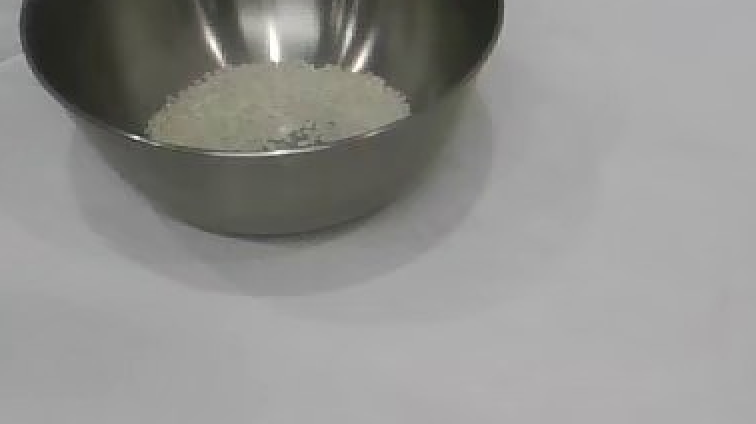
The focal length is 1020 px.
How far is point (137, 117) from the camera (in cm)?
43.0
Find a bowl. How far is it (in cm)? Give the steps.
Location: (267, 191)
Edges: (25, 55), (489, 55)
Size in pixels = 489 - 25 = 464 px
Actual size ≈ 16.5 cm
Distance = focal length * actual size / size in pixels = 1020 * 16.5 / 464 = 36.3 cm
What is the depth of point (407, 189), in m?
0.40
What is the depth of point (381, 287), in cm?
38.8
